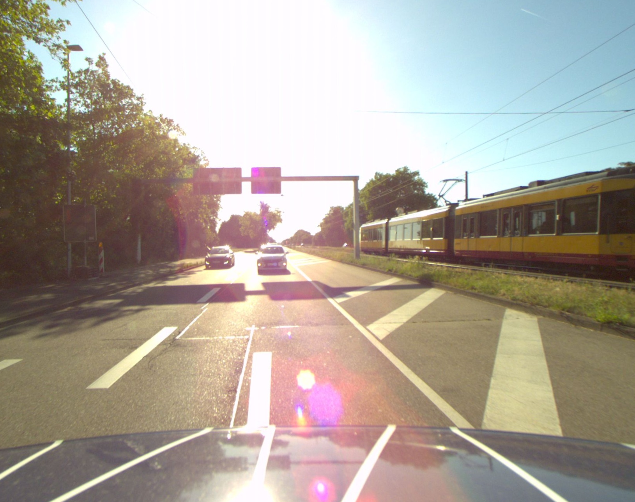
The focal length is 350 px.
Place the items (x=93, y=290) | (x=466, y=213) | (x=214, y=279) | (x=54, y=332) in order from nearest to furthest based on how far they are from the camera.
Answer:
1. (x=54, y=332)
2. (x=93, y=290)
3. (x=214, y=279)
4. (x=466, y=213)

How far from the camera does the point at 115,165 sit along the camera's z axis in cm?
1692

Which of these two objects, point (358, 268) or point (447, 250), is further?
point (447, 250)

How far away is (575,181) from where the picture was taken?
14583 mm

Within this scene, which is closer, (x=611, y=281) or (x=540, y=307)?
(x=540, y=307)

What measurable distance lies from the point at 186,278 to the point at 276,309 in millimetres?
10453

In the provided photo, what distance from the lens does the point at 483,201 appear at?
20627 mm

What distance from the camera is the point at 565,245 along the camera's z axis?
1448cm

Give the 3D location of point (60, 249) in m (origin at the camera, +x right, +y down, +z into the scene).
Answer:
(-11.79, -0.05, 14.76)

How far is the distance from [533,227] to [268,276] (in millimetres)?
13507

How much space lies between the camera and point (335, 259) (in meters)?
30.4

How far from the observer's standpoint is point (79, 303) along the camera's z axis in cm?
942

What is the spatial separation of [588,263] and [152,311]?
1435 cm

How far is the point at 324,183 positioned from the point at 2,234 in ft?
61.7

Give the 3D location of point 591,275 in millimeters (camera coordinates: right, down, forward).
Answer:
(9393, 831, 13813)

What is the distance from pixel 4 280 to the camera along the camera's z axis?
1080 cm

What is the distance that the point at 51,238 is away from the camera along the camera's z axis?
603 inches

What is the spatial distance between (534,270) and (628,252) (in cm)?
421

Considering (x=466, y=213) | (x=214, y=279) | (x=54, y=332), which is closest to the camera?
(x=54, y=332)

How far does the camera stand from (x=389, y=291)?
489 inches

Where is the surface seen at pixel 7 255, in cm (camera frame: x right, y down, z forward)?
(-1230, 17, 1251)

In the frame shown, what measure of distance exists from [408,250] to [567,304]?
21.7m

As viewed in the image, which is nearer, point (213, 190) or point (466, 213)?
point (466, 213)
